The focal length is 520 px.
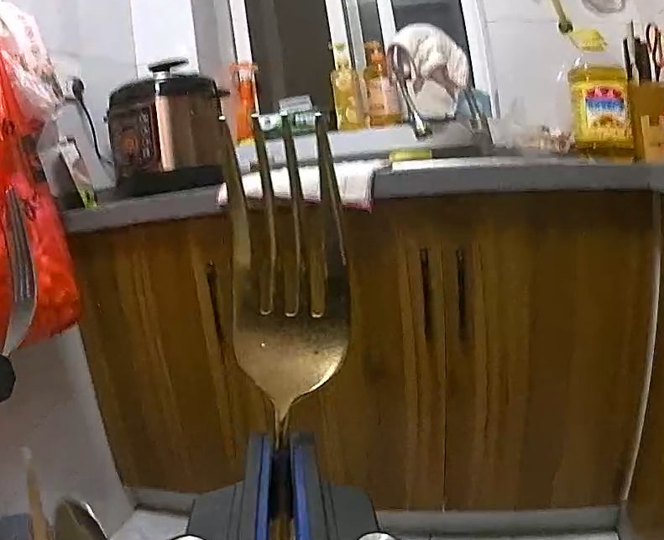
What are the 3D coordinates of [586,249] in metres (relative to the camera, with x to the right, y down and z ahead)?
(0.452, -0.046, 0.838)

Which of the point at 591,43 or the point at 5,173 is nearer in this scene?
the point at 5,173

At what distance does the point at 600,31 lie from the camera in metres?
1.16

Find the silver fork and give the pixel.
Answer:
(20, 295)

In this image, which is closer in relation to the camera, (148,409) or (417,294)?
(417,294)

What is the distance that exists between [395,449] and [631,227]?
0.63 metres

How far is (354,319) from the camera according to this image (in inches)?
37.62

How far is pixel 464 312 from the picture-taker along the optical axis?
909mm

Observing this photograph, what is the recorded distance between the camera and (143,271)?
1025 millimetres

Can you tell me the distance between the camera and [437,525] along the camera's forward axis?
101.9 centimetres

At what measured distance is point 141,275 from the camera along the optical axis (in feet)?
3.37

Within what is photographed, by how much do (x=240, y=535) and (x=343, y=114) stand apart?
1462mm

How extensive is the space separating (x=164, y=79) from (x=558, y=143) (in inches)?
37.14

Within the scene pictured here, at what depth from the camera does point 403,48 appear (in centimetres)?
112.1

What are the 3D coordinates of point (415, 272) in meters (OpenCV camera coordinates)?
(0.148, 0.003, 0.913)

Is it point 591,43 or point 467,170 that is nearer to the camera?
point 467,170

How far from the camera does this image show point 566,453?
922 mm

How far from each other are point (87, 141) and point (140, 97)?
0.21 meters

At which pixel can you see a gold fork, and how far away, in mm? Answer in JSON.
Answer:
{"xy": [291, 328], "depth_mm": 115}
